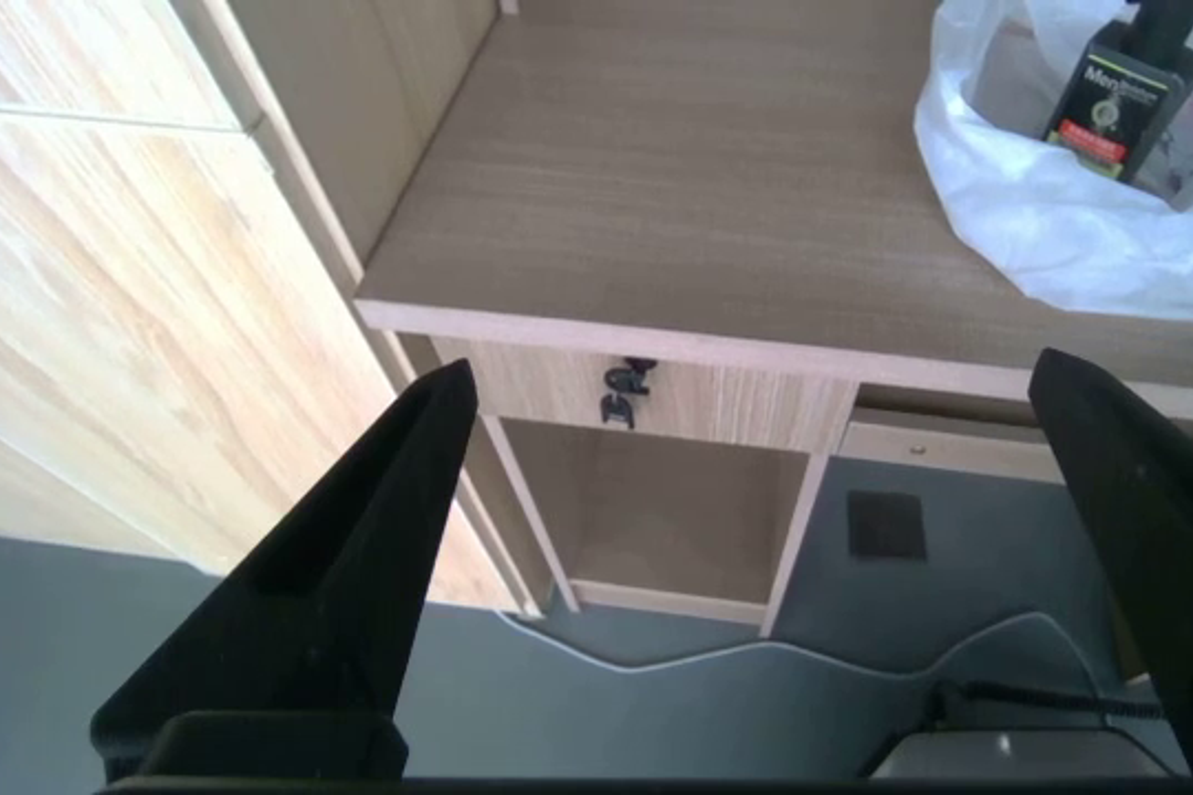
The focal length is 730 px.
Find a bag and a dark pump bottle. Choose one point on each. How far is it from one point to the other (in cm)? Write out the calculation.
Bag: at (1107, 246), depth ≈ 39.8 cm
Dark pump bottle: at (1136, 76), depth ≈ 42.4 cm
Offset in the image plane ≈ 11.3 cm
Depth offset = 42.4 − 39.8 = 2.6 cm
Distance = √(offset in the image plane² + depth offset²) = √(11.3² + 2.6²) = 11.6 cm
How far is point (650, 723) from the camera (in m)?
0.987
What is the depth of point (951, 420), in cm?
52.1
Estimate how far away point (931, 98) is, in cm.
43.6
